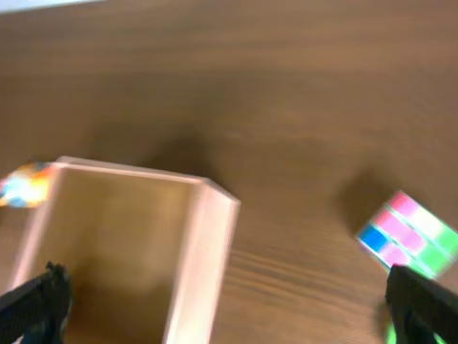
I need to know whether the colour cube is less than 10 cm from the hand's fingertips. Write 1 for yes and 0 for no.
0
